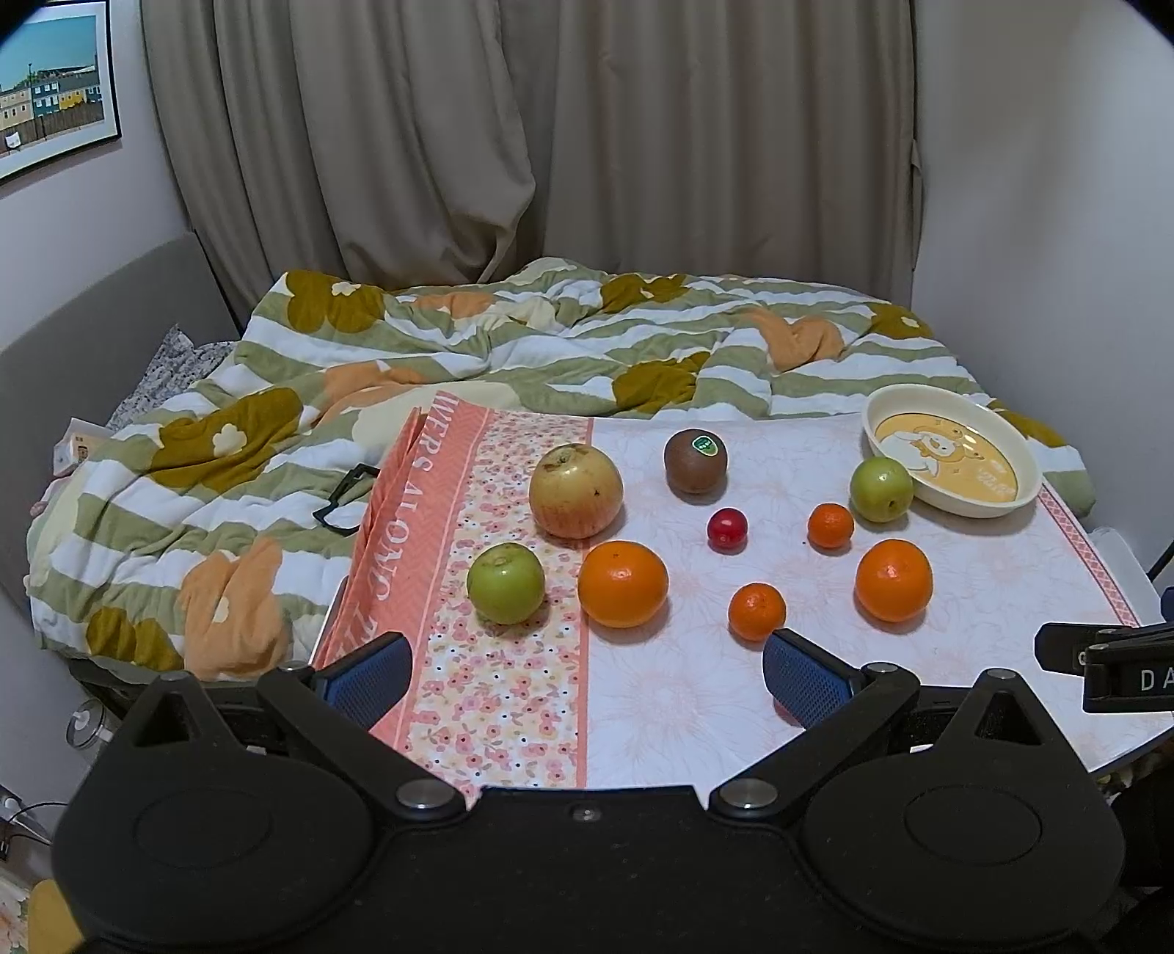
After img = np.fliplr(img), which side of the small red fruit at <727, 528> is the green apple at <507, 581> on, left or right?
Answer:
right
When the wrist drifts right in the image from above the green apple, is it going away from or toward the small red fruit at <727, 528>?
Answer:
toward
